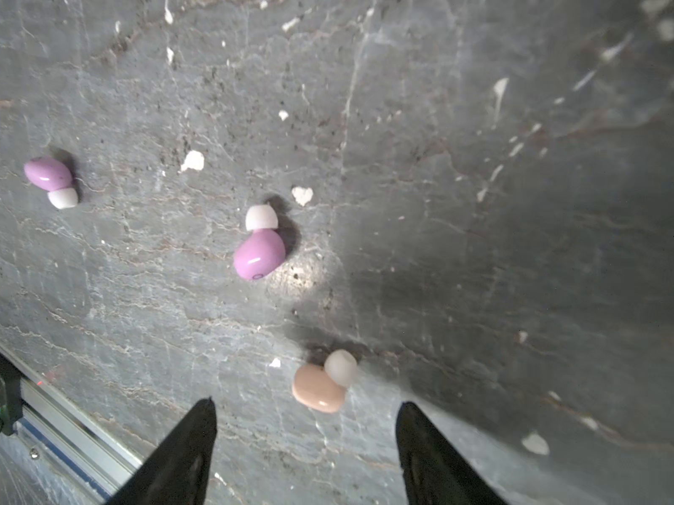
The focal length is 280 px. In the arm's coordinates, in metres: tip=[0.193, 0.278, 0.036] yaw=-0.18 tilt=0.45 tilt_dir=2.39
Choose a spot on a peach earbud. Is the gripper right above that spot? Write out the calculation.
Peach earbud: pixel (316, 392)
Spot straight below the gripper: (330, 378)
Gap right in the image ≈ -0.004 m
Gap up in the image ≈ -0.005 m
Image right, in the arm's axes = (cos(yaw), sin(yaw)) = (cos(-0.18), sin(-0.18)) = (0.984, -0.179)
Image up, in the arm's axes = (-sin(yaw), cos(yaw)) = (0.179, 0.984)
Move = gap right · image right + gap up · image up = -0.004 · (0.984, -0.179) + (-0.005) · (0.179, 0.984) = (-0.005, -0.004) m
Target = tip + move = (0.193, 0.278) + (-0.005, -0.004) = (0.188, 0.274) m
Distance to move = √((-0.005)² + (-0.004)²) = 0.006 m
Lined up (within 0.02 m)? 0.006 < 0.02, so yes
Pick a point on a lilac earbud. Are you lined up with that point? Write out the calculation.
Lilac earbud: pixel (259, 253)
Spot straight below the gripper: (330, 378)
Gap right in the image ≈ -0.026 m
Gap up in the image ≈ 0.047 m
Image right, in the arm's axes = (cos(yaw), sin(yaw)) = (cos(-0.18), sin(-0.18)) = (0.984, -0.179)
Image up, in the arm's axes = (-sin(yaw), cos(yaw)) = (0.179, 0.984)
Move = gap right · image right + gap up · image up = -0.026 · (0.984, -0.179) + 0.047 · (0.179, 0.984) = (-0.017, 0.051) m
Target = tip + move = (0.193, 0.278) + (-0.017, 0.051) = (0.176, 0.329) m
Distance to move = √((-0.017)² + 0.051²) = 0.054 m
Lined up (within 0.02 m)? 0.054 ≥ 0.02, so no
